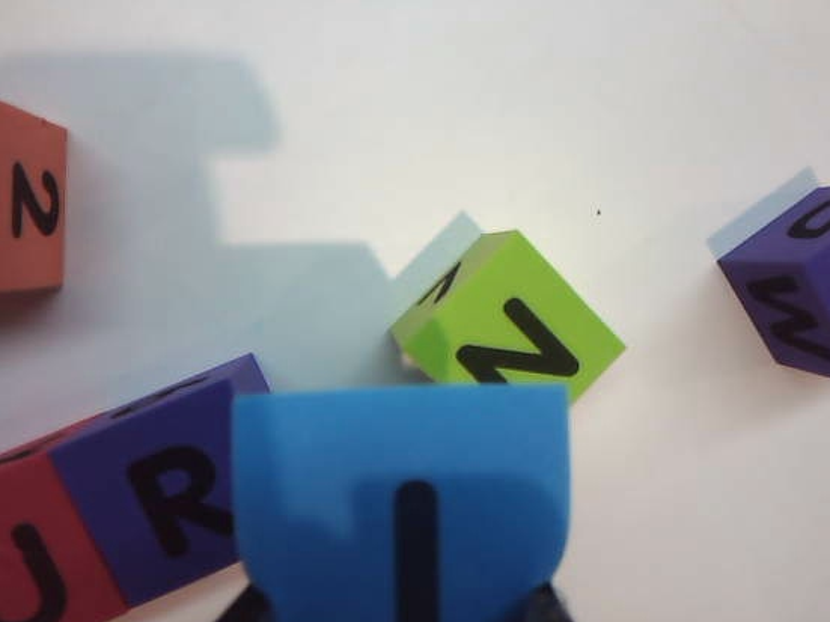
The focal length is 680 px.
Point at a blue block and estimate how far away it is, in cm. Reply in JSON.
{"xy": [401, 511], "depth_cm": 9.9}
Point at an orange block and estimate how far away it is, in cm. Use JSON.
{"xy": [20, 148], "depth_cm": 19.0}
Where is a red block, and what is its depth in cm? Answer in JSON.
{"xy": [45, 586], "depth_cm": 18.6}
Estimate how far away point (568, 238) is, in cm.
25.5
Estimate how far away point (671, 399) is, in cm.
27.0
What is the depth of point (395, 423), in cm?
10.0
